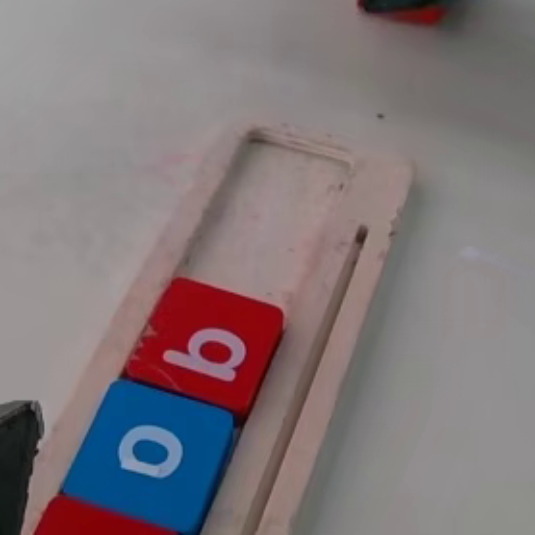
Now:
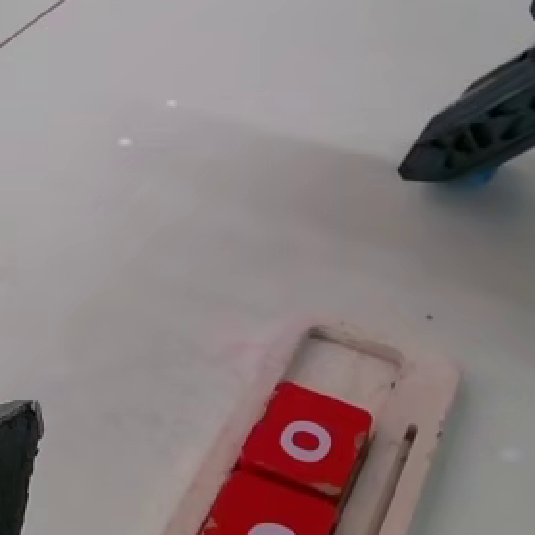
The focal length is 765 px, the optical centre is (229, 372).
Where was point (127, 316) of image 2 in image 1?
[48, 129]
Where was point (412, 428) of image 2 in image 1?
[363, 228]
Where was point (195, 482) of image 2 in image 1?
[130, 296]
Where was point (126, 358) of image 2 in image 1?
[48, 173]
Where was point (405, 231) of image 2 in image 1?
[352, 26]
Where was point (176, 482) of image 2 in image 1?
[109, 298]
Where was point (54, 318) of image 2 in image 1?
out of view
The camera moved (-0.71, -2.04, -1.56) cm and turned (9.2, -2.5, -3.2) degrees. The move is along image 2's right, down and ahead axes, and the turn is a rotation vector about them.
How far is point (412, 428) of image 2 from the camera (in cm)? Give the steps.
Match in image 1: (363, 228)
Lens distortion: small
Without the rotation = (363, 228) rotated by (-9.2, 2.5, 3.2) degrees = (400, 360)
Disparity in y = 360 - 428 = -68 px
Pixels from centre = 360 - 372 = -12 px
Depth = (focal length × move down - pixels from centre × move ahead) / disparity = (765 × (-2.04) - (-12) × (-1.56)) / (-68) = (-1560.6 - 18.72) / (-68) = -1579.32 / (-68) = 23.2 cm
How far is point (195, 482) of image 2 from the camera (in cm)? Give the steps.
Match in image 1: (130, 296)
Lens distortion: small
Without the rotation = (130, 296) rotated by (-9.2, 2.5, 3.2) degrees = (165, 415)
Disparity in y = 415 - 482 = -67 px
Pixels from centre = 415 - 372 = 43 px
Depth = (focal length × move down - pixels from centre × move ahead) / disparity = (765 × (-2.04) - 43 × (-1.56)) / (-67) = (-1560.6 - (-67.08)) / (-67) = -1493.52 / (-67) = 22.3 cm
